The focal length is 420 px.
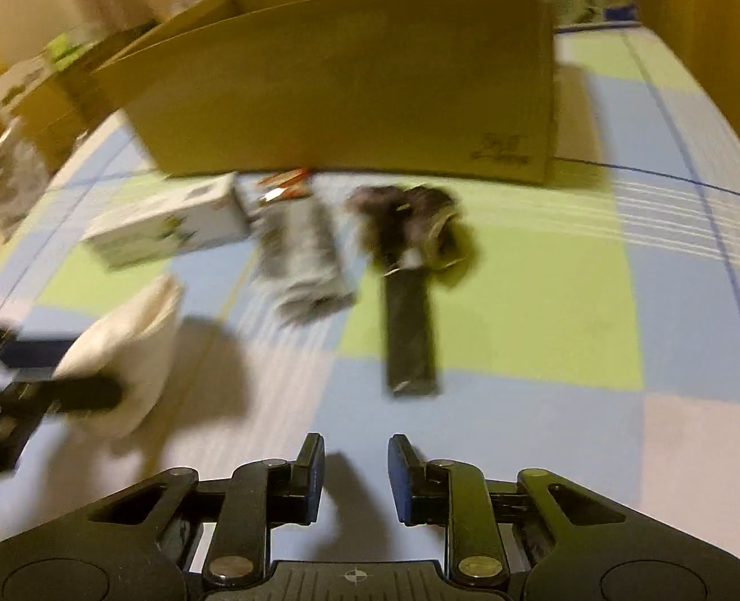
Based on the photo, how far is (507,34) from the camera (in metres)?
0.181

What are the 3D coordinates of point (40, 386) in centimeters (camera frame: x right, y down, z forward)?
(-13.3, 3.1, 13.1)

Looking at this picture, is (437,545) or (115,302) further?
(115,302)

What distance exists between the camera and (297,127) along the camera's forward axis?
10.93 inches

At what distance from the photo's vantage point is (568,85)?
340 mm

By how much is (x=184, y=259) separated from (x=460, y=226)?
0.612 ft

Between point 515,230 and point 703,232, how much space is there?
5.33 inches

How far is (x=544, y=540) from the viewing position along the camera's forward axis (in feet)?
0.208

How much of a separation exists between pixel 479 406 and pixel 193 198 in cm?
21.4

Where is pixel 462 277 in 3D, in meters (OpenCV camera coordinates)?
(0.049, -0.013, 0.224)

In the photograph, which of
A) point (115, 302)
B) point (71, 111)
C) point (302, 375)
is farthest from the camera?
point (71, 111)

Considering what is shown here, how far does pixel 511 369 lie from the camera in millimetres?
186

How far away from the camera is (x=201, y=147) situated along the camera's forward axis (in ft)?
1.041

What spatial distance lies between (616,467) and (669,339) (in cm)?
7.6

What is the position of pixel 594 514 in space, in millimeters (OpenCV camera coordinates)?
(45, 41, 68)

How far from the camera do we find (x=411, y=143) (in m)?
0.263

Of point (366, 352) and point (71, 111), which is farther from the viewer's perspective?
point (71, 111)

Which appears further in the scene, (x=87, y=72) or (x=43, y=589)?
(x=87, y=72)

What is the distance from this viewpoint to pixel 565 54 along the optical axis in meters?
0.385

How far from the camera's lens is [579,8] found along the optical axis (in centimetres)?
40.3

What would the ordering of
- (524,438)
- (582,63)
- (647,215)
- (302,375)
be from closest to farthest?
(524,438) < (302,375) < (647,215) < (582,63)

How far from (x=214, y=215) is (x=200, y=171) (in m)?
0.112

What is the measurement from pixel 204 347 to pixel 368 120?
0.173m
